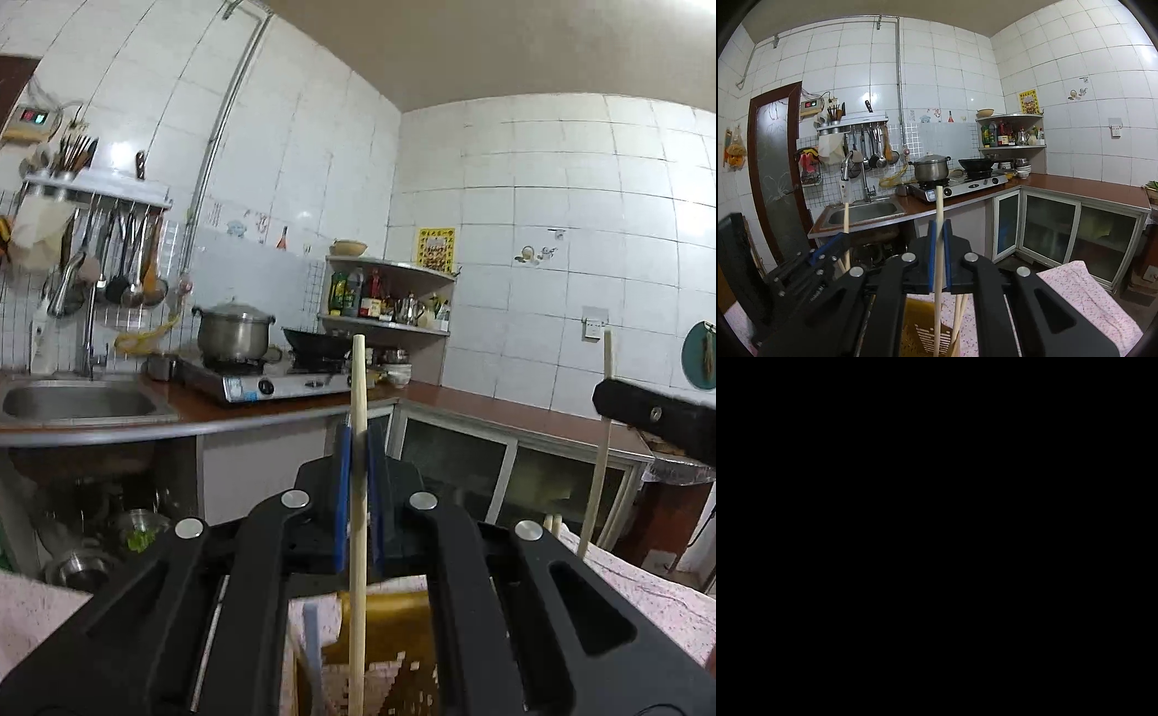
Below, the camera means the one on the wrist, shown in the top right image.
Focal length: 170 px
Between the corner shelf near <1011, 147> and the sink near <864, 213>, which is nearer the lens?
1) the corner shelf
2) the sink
2) the sink
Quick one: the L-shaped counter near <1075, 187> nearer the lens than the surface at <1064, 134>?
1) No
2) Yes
2) Yes
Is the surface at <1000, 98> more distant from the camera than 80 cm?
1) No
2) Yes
2) Yes
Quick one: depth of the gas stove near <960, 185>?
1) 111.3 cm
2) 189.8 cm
1) 111.3 cm
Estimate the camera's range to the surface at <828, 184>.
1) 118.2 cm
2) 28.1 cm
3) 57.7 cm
1) 118.2 cm
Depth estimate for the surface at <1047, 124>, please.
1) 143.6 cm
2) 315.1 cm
1) 143.6 cm
